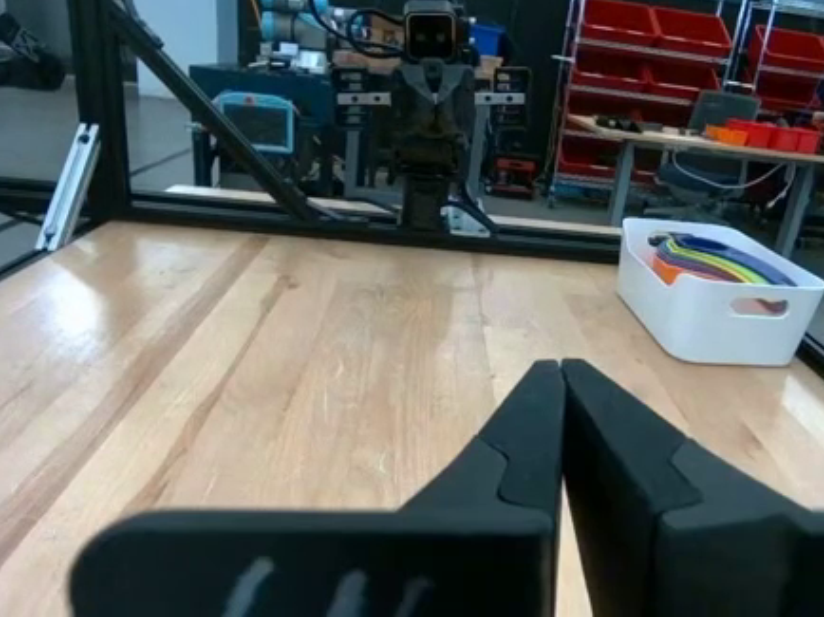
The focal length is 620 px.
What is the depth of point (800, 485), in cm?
38.9
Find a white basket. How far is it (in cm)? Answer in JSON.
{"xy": [686, 312], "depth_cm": 51.9}
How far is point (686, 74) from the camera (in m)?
3.783
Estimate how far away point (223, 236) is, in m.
0.684
